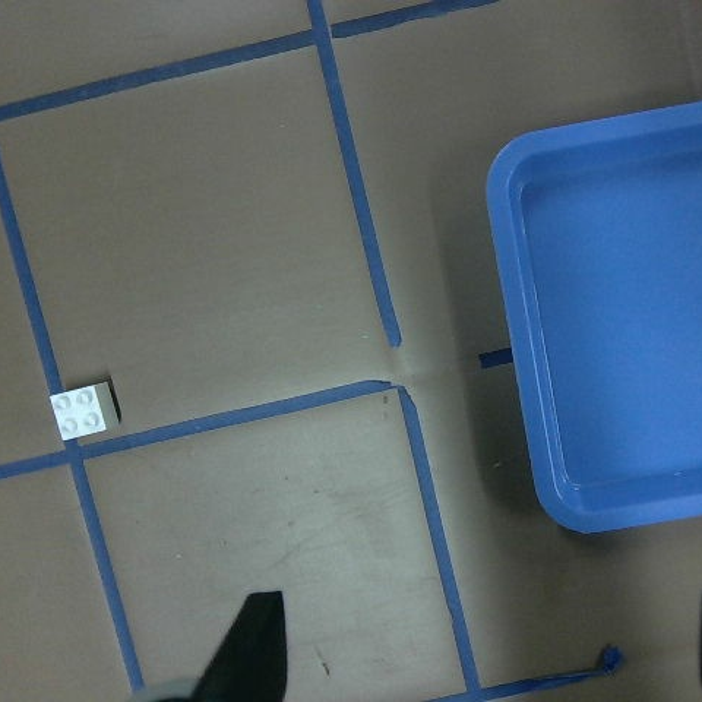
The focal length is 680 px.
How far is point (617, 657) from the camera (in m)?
0.491
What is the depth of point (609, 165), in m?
0.462
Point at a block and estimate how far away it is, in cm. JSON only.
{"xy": [84, 410], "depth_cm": 48.2}
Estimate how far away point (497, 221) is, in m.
0.438
